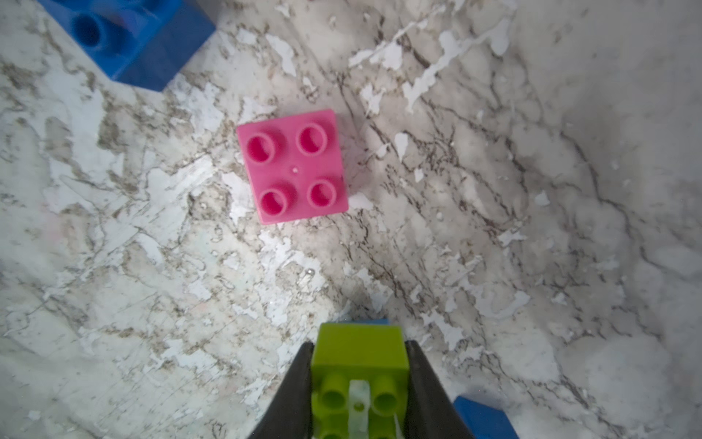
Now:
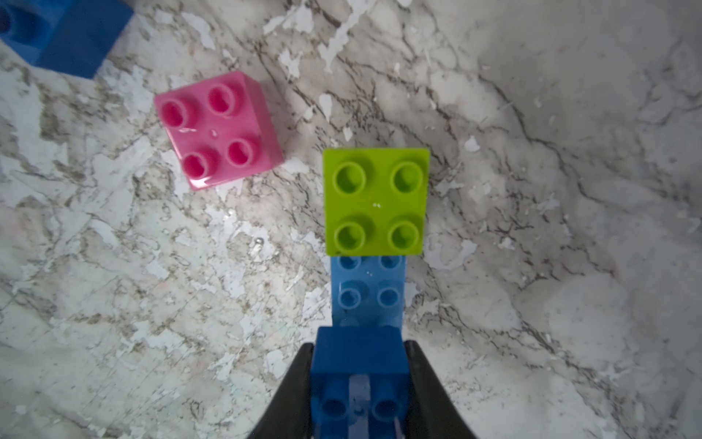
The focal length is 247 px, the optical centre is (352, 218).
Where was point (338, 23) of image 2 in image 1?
[427, 64]
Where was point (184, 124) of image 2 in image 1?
[270, 160]
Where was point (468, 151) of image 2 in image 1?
[537, 204]
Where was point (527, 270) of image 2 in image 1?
[575, 326]
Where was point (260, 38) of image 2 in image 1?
[344, 70]
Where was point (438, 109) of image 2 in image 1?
[514, 160]
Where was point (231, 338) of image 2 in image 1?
[265, 365]
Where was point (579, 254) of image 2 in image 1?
[630, 316]
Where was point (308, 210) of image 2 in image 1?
[365, 246]
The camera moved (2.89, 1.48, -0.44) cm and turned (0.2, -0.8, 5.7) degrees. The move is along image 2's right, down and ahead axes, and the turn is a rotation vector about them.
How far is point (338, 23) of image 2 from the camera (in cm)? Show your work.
Same point in image 1: (427, 64)
Lens distortion: small, but non-square pixels can throw off triangulation
Depth by eye ≈ 9.4 cm
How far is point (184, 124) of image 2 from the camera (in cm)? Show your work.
Same point in image 1: (270, 160)
Lens distortion: small
Corrected for the turn = (270, 160) rotated by (-0.2, 0.8, -5.7) degrees = (269, 169)
Disparity in x = 269 - 184 = 85 px
Pixels from centre = 269 - 352 = -83 px
Depth = (focal length * move right - pixels from centre * move ahead) / disparity = (247 * 2.89 - (-83) * (-0.44)) / 85 = (713.83 - 36.52) / 85 = 677.31 / 85 = 8.0 cm
